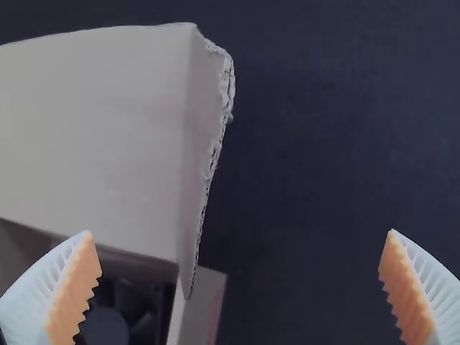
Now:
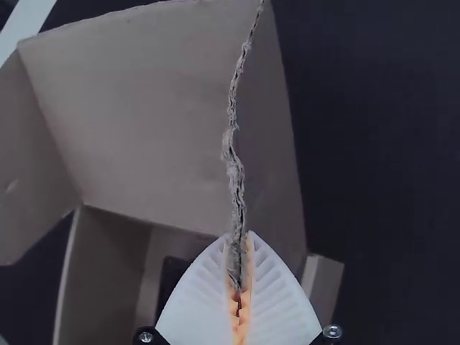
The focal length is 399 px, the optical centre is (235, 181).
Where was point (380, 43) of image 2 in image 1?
[270, 64]
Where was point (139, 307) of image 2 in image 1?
hidden
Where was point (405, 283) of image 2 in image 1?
[288, 293]
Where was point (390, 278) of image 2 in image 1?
[273, 288]
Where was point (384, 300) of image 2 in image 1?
[268, 309]
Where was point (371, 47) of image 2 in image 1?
[261, 68]
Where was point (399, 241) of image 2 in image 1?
[280, 253]
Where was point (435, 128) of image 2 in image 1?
[319, 145]
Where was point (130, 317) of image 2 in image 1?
hidden
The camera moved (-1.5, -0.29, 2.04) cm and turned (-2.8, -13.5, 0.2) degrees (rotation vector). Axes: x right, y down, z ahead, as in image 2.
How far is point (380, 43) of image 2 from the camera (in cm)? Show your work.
In image 1: (270, 64)
Lens distortion: too large to triangulate
Depth ≈ 29.9 cm
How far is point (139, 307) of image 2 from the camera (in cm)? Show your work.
In image 1: hidden, so can't triangulate
Depth ≈ 33.3 cm
